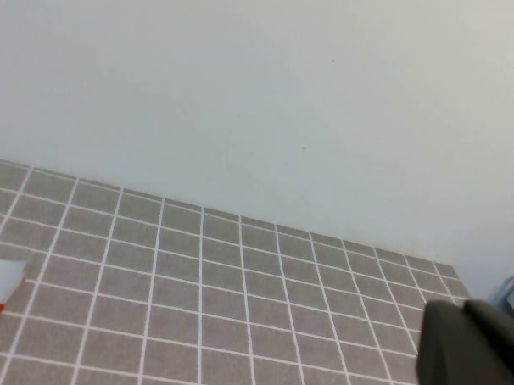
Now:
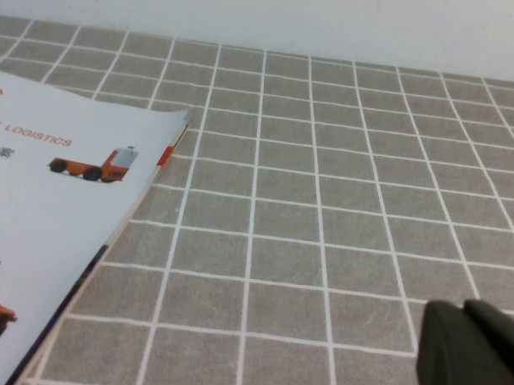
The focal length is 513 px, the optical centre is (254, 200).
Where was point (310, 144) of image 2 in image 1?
[146, 301]
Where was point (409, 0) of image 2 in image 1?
[252, 166]
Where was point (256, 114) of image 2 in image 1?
[99, 263]
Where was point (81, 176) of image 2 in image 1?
out of view
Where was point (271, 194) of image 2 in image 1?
[96, 361]
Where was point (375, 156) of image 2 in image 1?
[203, 316]
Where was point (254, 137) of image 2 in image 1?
[92, 291]
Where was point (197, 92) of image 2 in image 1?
[43, 234]
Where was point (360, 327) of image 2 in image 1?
out of view
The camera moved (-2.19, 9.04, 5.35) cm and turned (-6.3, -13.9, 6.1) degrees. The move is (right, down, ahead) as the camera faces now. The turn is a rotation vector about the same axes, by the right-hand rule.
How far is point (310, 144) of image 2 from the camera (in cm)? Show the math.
Match in image 1: (146, 301)
Lens distortion: small
With the camera's turn undone = (146, 301) rotated by (6.3, 13.9, -6.1) degrees = (281, 246)
Parallax in y = 246 - 144 = 102 px
Pixels from centre = 246 - 200 = 46 px
Depth = (focal length · move down - pixels from centre · move ahead) / parallax = (513 · 9.04 - 46 · 5.35) / 102 = (4637.52 - 246.1) / 102 = 4391.42 / 102 = 43.1 cm
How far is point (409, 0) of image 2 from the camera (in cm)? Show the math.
Match in image 1: (252, 166)
Lens distortion: small
With the camera's turn undone = (252, 166) rotated by (6.3, 13.9, -6.1) degrees = (373, 100)
Parallax in y = 100 - 0 = 100 px
Pixels from centre = 100 - 200 = -100 px
Depth = (focal length · move down - pixels from centre · move ahead) / parallax = (513 · 9.04 - (-100) · 5.35) / 100 = (4637.52 - (-535)) / 100 = 5172.52 / 100 = 51.7 cm
